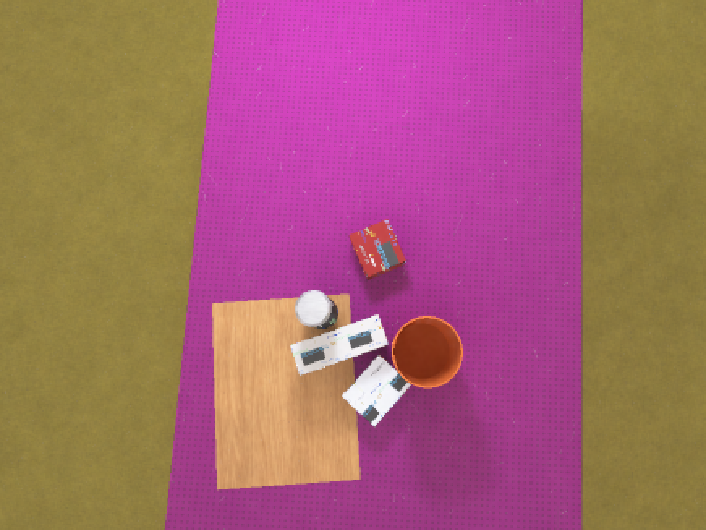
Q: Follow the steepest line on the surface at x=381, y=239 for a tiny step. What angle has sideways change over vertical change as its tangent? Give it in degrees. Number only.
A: 90
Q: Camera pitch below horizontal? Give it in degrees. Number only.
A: 81
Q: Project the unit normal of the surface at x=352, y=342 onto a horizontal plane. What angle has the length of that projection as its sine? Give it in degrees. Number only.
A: 0
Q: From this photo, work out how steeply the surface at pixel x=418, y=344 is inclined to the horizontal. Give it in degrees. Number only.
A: 0
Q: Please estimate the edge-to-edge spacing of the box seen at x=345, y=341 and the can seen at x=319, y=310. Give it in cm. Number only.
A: 1.0
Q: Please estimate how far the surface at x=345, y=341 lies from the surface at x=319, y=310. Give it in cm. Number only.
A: 8.2
